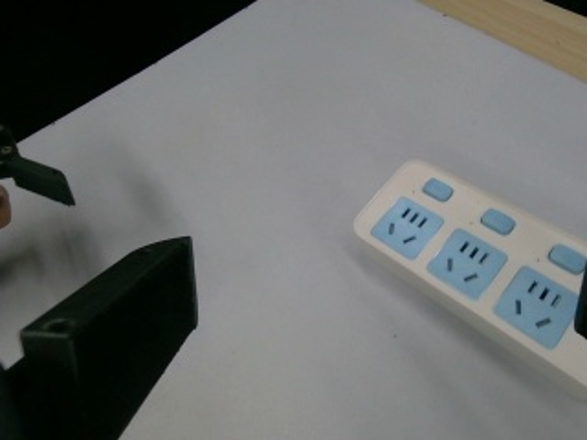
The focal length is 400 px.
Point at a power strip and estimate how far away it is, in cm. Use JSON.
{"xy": [483, 263], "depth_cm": 22.5}
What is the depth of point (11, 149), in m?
0.257
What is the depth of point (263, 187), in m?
0.325
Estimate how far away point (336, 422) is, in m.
0.226
